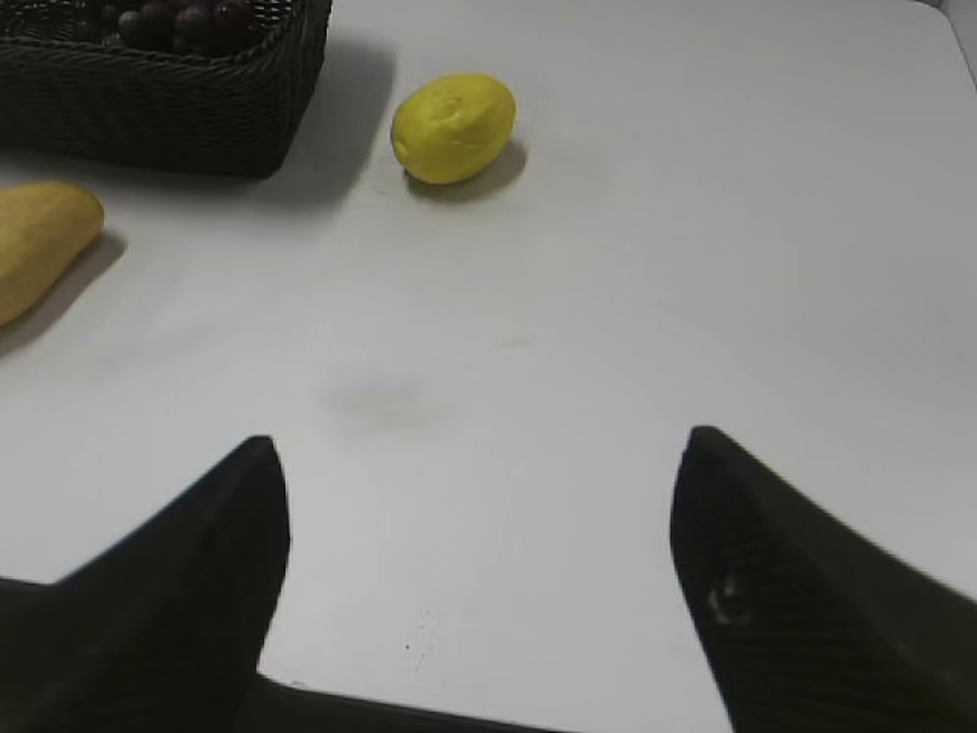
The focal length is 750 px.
The width across the lemon works out to 7.5 cm.
Of the basket and the grape, the one farther from the camera is the grape.
